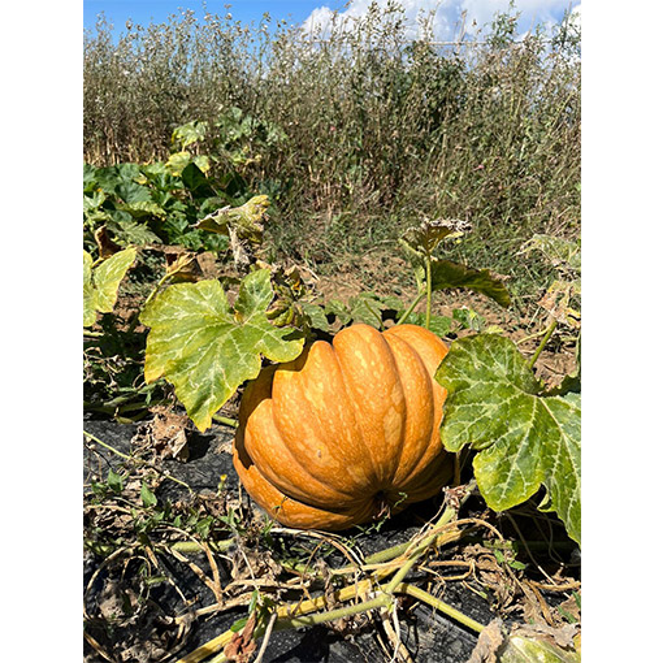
Q: For this image, determine the depth of the vine stem at [429, 291].
A: It's roughly 1.63m from the lens.
Q: I'd like the distance from the camera to pixel [317, 477].
A: Depth: 1.45m.
Q: how far away is the pumpkin leaf at [511, 428] from the camera in this shot
A: I'd say 1.32m.
Q: Along the viewing direction, how far away is the pumpkin at [345, 428]?
A: The pumpkin at [345, 428] sits about 1.42m away.
Q: What's the camera's distance to the yellowing leaf at [212, 341]?
A: Approximately 1.45m.
